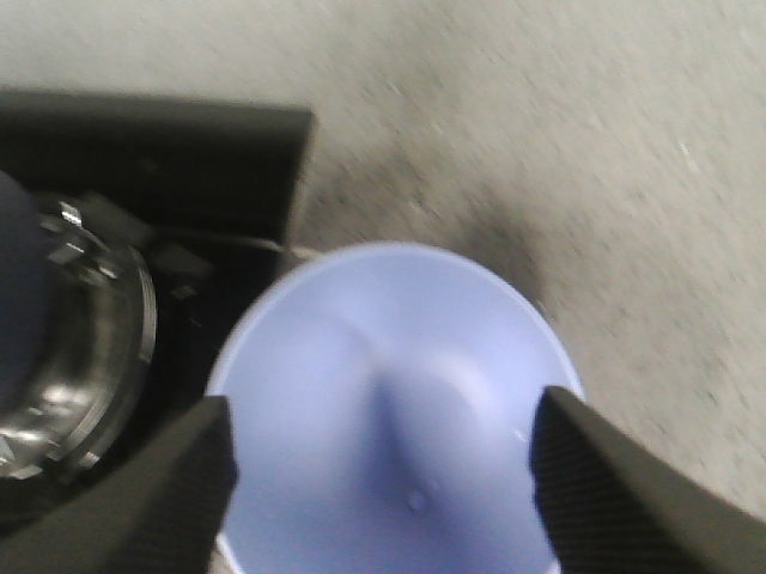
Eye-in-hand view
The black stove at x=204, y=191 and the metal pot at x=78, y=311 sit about 0.097 m from each other.
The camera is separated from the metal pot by 0.328 m.
